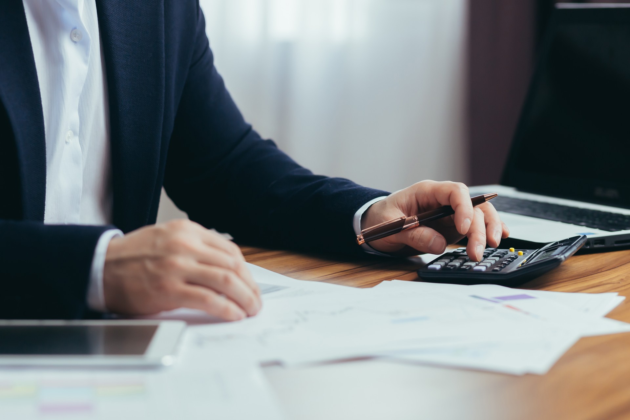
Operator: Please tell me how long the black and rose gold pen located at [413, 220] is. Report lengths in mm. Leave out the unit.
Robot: 142
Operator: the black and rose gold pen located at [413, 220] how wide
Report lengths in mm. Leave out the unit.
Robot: 10
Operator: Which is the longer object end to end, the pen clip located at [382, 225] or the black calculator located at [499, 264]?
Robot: black calculator
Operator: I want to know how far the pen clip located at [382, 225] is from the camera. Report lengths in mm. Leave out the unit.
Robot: 880
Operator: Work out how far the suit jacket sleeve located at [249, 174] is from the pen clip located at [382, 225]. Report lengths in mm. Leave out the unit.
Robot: 235
